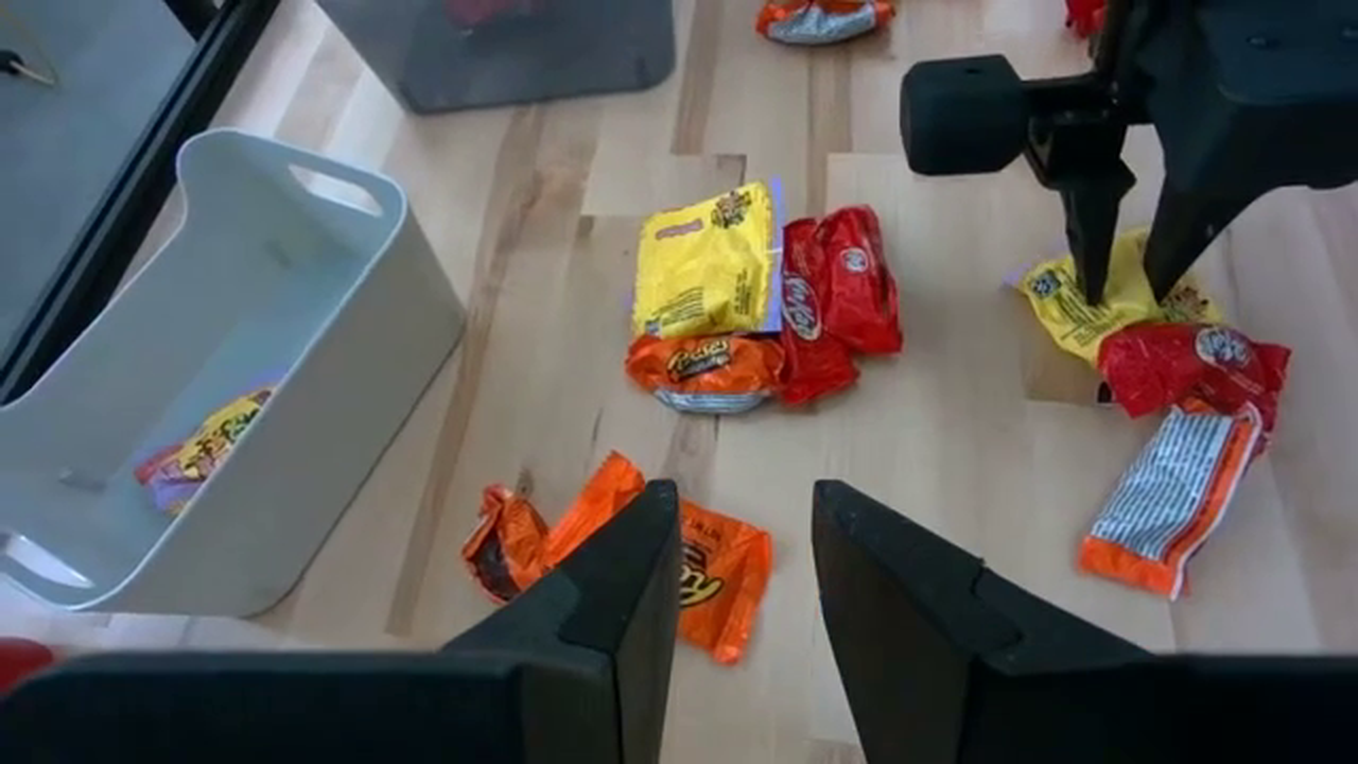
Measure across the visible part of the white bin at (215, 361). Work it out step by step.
Real span ≈ 19.3 cm
Edges: (70, 610), (371, 172)
Span in pixels = √((371 − 70)² + (610 − 172)²) = 531 px
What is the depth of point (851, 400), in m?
0.305
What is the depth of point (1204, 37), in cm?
19.0
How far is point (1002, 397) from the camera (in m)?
0.296
